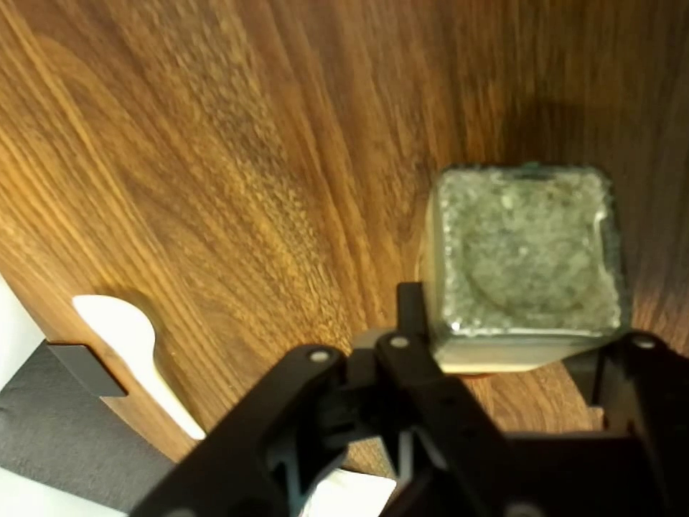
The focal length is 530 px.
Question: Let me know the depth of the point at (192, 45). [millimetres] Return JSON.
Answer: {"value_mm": 179}

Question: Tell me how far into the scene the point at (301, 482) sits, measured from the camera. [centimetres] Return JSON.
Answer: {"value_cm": 11.0}

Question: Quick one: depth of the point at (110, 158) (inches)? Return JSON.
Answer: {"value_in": 8.6}

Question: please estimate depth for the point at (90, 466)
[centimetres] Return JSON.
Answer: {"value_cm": 130.4}

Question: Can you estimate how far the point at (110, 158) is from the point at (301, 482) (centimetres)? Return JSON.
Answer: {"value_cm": 16.2}

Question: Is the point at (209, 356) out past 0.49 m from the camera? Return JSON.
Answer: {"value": false}

